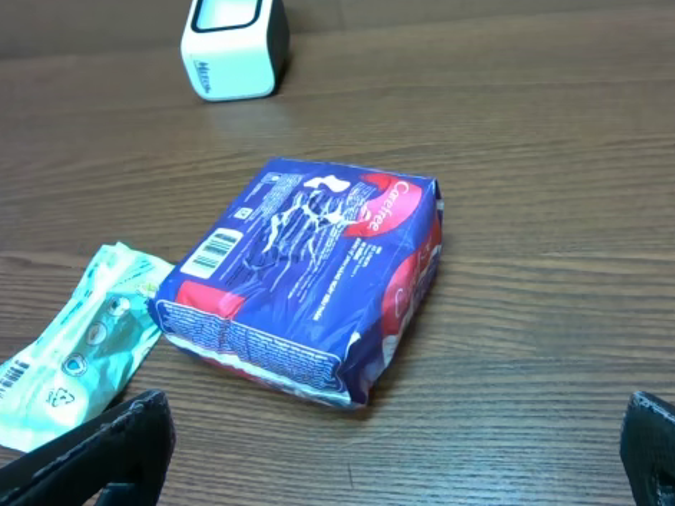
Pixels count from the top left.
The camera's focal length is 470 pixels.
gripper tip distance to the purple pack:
13 centimeters.
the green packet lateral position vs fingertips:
17 centimeters to the left.
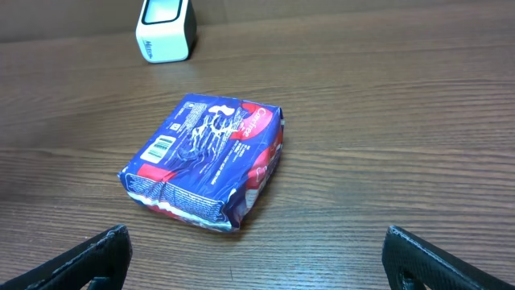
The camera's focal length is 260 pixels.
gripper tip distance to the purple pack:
13 centimeters.
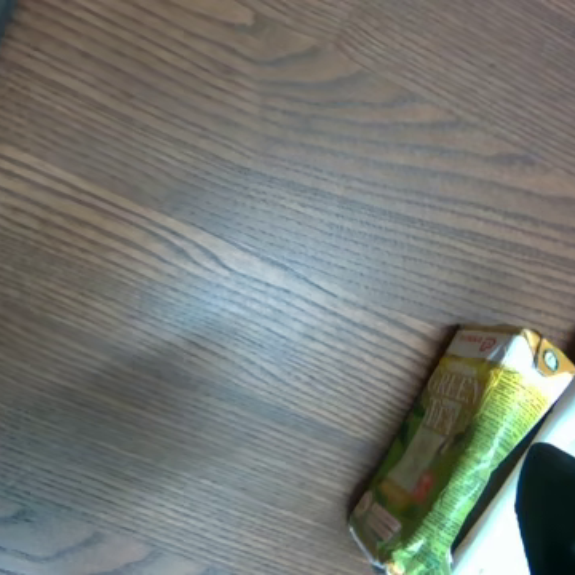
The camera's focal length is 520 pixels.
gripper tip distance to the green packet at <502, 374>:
19 centimeters.
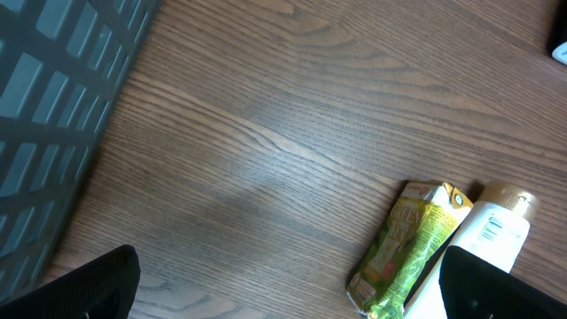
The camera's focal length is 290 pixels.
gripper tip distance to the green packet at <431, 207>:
19 centimeters.
